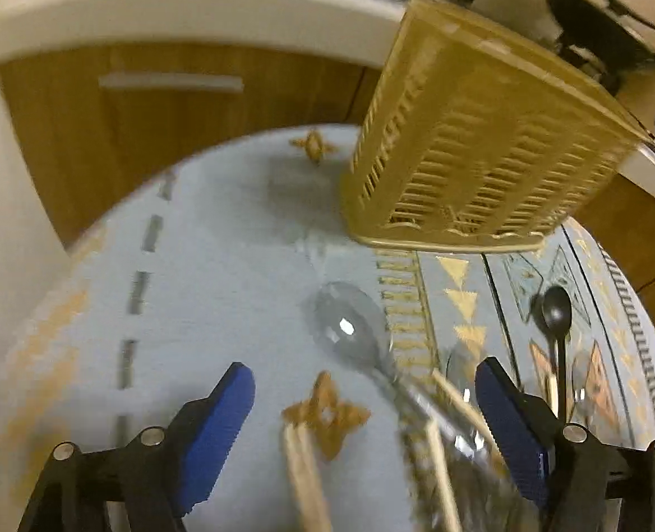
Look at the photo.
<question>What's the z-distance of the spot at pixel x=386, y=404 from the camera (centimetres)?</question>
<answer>Somewhere near 15.8 cm.</answer>
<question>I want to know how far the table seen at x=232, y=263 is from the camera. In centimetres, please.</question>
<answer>Approximately 18.3 cm.</answer>
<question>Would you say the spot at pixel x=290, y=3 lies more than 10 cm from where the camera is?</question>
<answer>Yep</answer>
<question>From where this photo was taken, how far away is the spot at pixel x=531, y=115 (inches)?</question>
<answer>Estimated at 5.6 in.</answer>
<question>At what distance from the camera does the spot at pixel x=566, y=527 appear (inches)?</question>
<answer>It's roughly 1.5 in from the lens.</answer>
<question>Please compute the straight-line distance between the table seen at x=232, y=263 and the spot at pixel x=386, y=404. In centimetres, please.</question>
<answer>That's roughly 10.9 cm.</answer>
